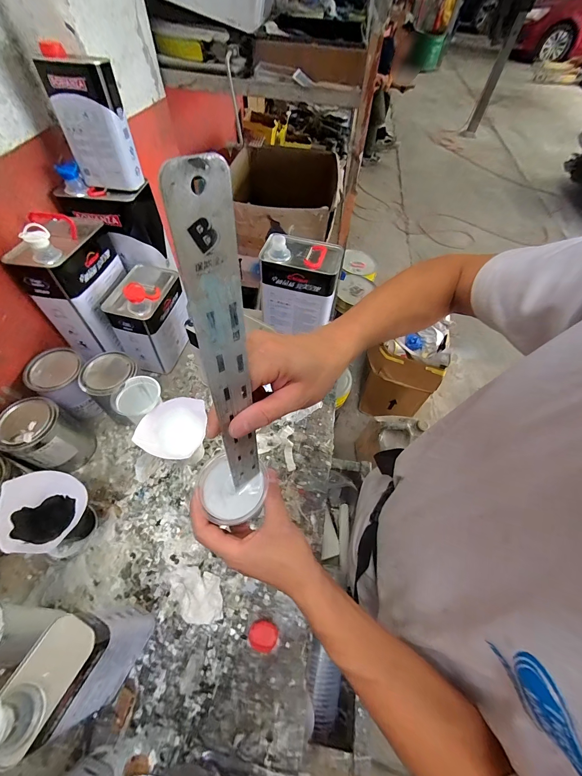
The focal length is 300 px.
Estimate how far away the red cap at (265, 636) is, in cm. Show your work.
Endpoints: (263, 619), (263, 654)
Real span ≈ 5.5 cm
Span in the image = 654 − 619 = 35 px
Distance from the camera = focal length × real span / span in the image = 300 × 5.5 / 35 = 47.1 cm
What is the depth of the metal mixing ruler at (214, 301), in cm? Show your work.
Endpoints: (191, 155), (240, 488)
Real span ≈ 24.3 cm
Span in the image = √((240 − 191)² + (488 − 155)²) = 337 px
Distance from the camera = focal length × real span / span in the image = 300 × 24.3 / 337 = 21.6 cm
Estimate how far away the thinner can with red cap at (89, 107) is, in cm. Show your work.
Endpoints: (60, 43), (121, 192)
Real span ≈ 30.0 cm
Span in the image = √((121 − 60)² + (192 − 43)²) = 161 px
Distance from the camera = focal length × real span / span in the image = 300 × 30.0 / 161 = 55.9 cm
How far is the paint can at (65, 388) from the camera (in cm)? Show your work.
Endpoints: (25, 368), (102, 412)
Real span ≈ 19.2 cm
Span in the image = √((102 − 25)² + (412 − 368)²) = 89 px
Distance from the camera = focal length × real span / span in the image = 300 × 19.2 / 89 = 64.7 cm
